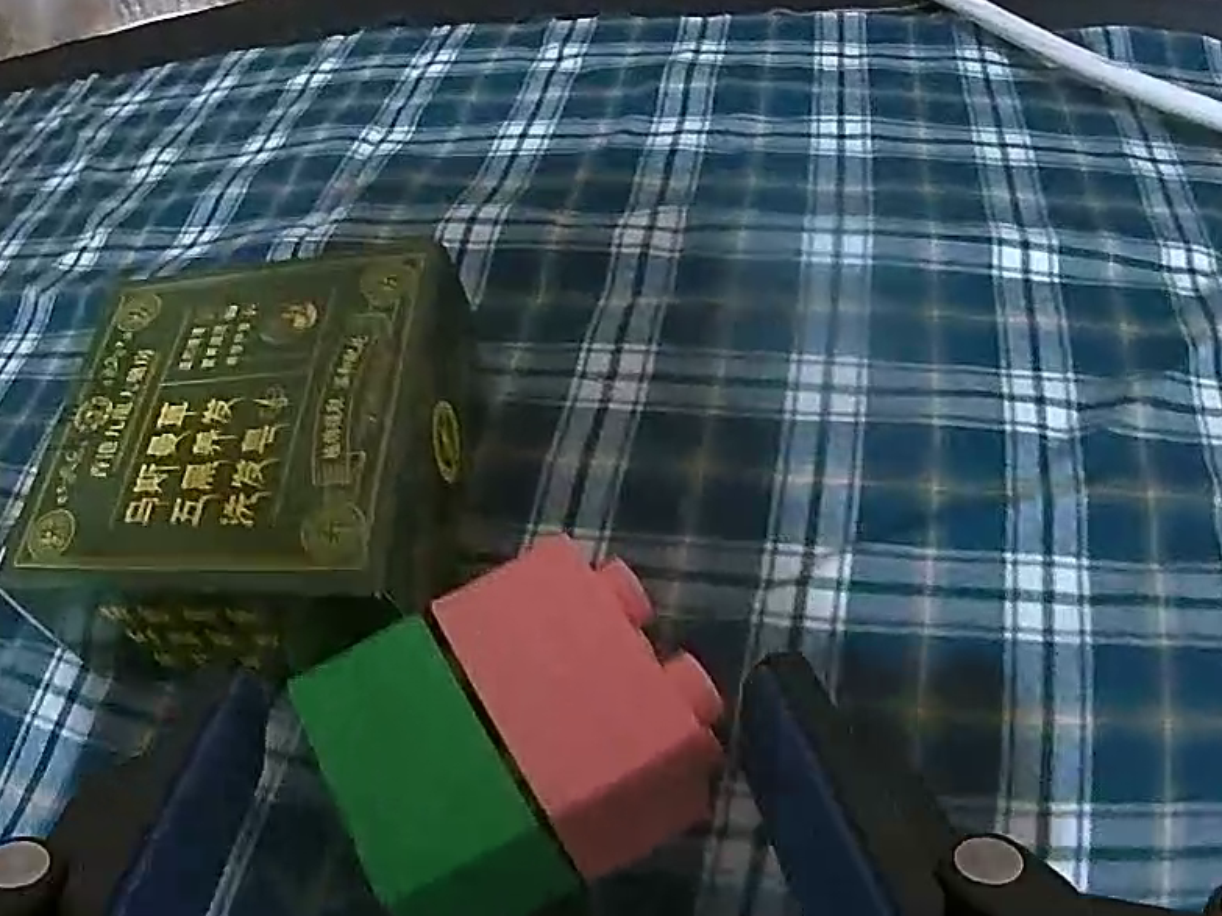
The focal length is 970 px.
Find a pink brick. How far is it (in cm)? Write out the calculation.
Pixel: (611, 742)
Edges: (507, 747), (658, 658)
Apparent size = √((658 - 507)² + (747 - 658)²) = 175 px
True size ≈ 1.9 cm
Distance from the camera = focal length × true size / apparent size = 970 × 1.9 / 175 = 10.5 cm
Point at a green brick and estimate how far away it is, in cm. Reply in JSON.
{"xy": [454, 848], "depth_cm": 9.5}
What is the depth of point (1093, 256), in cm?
16.6
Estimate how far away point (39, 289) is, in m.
0.235
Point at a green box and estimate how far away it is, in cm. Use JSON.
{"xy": [255, 459], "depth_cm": 13.6}
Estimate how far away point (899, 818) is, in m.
0.080
